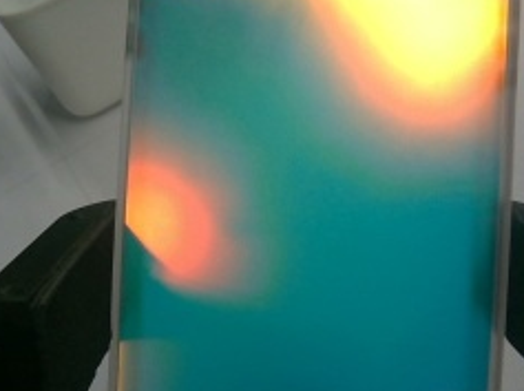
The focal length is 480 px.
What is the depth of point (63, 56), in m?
0.311
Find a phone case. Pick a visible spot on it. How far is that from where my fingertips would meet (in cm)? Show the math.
Where the fingertips would meet: pixel (298, 233), depth ~ 11.2 cm
Phone case: pixel (315, 199), depth ~ 7.6 cm
Forward = object depth - fingertip depth = 7.6 - 11.2 = -3.6 cm
Right of the fingertips ~ 0.0 cm
Down from the fingertips ~ -0.7 cm
Straight-line distance = sqrt(forward**2 + right**2 + down**2) = sqrt((-3.6)**2 + 0.0**2 + (-0.7)**2) = 3.7 cm
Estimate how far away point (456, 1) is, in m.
0.073
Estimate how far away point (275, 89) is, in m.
0.077
